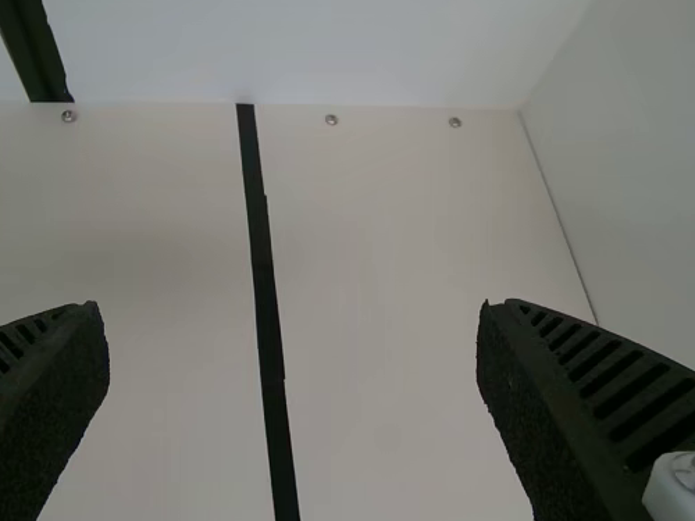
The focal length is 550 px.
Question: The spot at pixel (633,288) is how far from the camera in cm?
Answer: About 48.2 centimeters.

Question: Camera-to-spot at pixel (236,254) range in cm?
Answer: About 48.0 centimeters.

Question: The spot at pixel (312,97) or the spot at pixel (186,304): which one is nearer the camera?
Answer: The spot at pixel (186,304).

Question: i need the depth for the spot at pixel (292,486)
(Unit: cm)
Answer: About 39.6 centimeters.

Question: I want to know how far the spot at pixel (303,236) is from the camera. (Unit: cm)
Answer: About 50.3 centimeters.

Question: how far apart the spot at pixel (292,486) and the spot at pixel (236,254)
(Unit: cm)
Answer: About 20.0 centimeters.

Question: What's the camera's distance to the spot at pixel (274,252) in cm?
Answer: About 48.9 centimeters.

